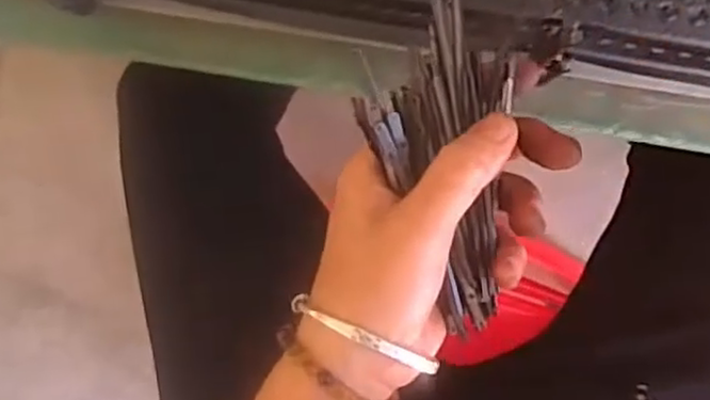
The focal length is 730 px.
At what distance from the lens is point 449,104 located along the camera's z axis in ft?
0.942

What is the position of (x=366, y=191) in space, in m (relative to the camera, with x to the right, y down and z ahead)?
(0.004, -0.003, 0.284)

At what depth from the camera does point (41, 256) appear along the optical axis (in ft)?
3.434

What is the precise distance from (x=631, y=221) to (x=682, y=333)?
0.102 meters

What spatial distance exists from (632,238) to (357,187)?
283 millimetres

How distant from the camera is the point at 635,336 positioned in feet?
1.430

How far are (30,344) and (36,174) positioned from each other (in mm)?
244

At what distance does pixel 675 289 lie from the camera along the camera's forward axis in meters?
0.454

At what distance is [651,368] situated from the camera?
422mm

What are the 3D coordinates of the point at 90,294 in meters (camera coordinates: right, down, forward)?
(-0.396, 0.142, 1.063)

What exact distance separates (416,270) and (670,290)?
9.94 inches

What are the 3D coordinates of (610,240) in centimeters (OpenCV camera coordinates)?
(17.2, 2.8, 50.6)

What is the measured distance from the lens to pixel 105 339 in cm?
105.7

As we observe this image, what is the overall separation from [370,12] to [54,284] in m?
0.872

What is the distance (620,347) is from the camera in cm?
43.3

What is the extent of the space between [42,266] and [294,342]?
0.880 meters

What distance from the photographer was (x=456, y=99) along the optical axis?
0.289 metres

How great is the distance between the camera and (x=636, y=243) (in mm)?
492
